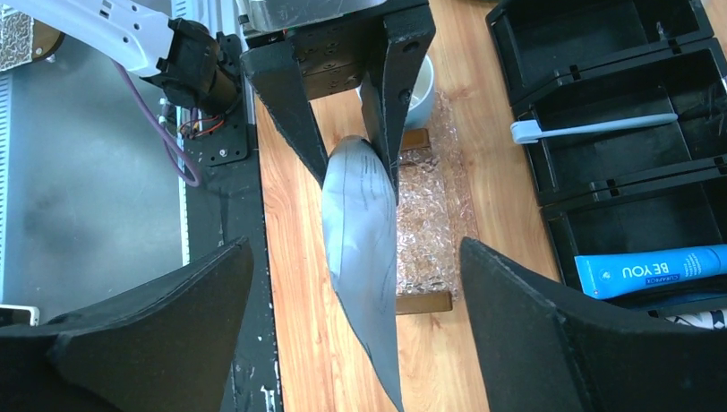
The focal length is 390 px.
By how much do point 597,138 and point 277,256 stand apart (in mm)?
417

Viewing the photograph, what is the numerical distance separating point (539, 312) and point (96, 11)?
1.482ft

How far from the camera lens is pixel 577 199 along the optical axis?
1.250 ft

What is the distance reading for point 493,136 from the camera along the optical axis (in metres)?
0.474

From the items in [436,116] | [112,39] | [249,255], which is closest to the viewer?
[249,255]

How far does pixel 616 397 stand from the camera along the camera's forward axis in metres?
0.063

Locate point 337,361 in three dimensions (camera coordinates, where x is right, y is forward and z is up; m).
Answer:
(-0.032, 0.475, -0.191)

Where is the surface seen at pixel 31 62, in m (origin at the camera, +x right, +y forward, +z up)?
(-0.567, 0.637, 0.246)

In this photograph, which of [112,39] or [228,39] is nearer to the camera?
[112,39]

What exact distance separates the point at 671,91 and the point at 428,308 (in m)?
0.361

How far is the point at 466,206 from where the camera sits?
46.8 cm

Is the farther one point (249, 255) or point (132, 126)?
point (132, 126)

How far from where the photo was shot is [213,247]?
52.9 centimetres

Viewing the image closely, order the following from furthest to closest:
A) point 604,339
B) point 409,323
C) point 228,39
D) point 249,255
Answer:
point 228,39 → point 409,323 → point 249,255 → point 604,339

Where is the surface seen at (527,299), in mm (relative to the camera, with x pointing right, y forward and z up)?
(38, 90, -22)

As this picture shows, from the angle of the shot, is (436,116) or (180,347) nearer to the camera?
(180,347)

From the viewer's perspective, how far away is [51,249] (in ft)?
1.955

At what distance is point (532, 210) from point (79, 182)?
2.210 ft

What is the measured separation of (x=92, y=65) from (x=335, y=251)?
717 mm

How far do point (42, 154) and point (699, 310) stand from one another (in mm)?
901

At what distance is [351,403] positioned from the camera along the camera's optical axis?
1.521 feet

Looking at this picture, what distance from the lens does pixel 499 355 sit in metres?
0.108

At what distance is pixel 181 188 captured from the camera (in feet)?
1.829
